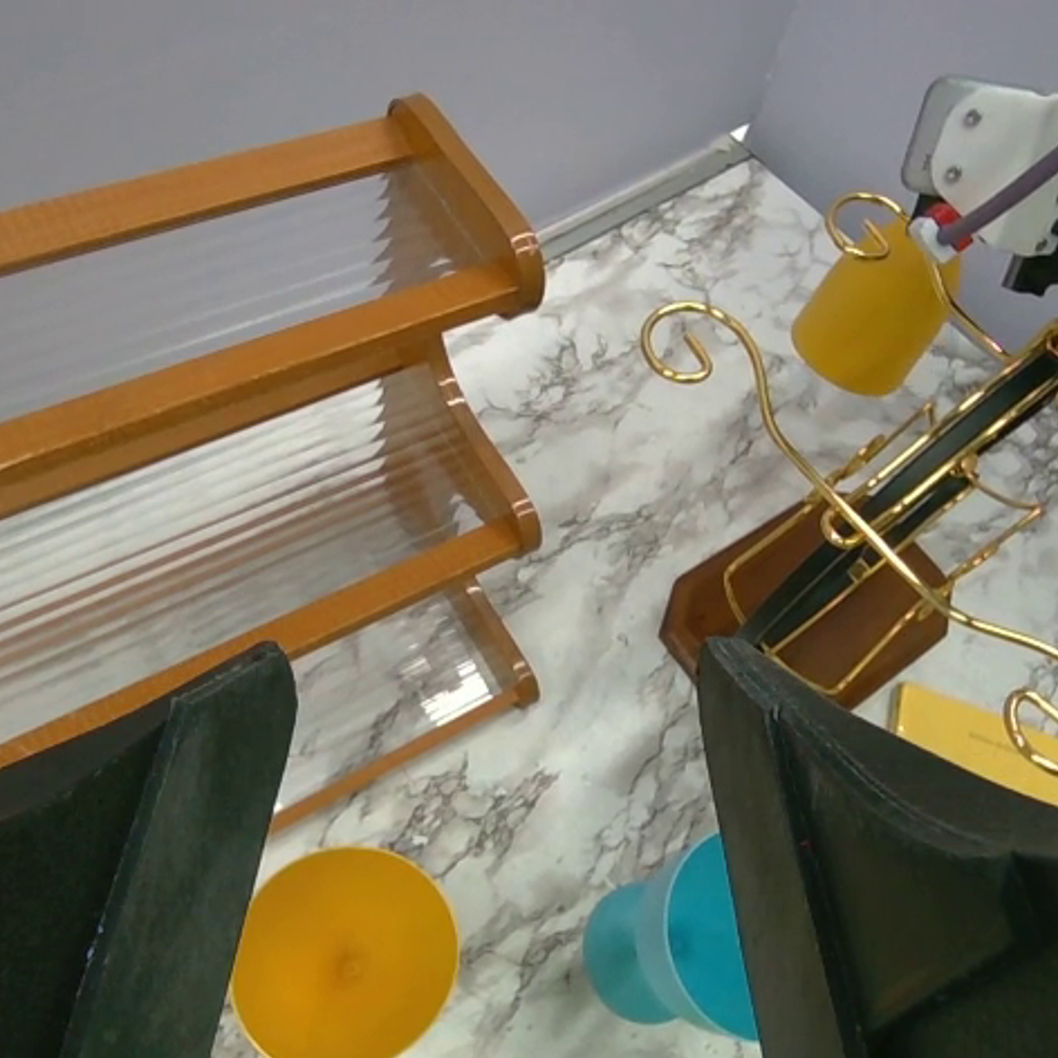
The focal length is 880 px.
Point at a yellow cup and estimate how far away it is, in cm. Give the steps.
Location: (875, 312)
Edge pixels: (827, 273), (929, 346)
Size in pixels = √((929 − 827)² + (346 − 273)²) = 125 px
Actual size ≈ 8.2 cm
Depth = focal length × actual size / size in pixels = 880 × 8.2 / 125 = 57.7 cm
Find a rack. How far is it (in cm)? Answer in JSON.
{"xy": [122, 505], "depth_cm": 57.4}
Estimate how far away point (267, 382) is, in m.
0.294
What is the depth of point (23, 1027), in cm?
7.1
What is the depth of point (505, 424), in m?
0.659
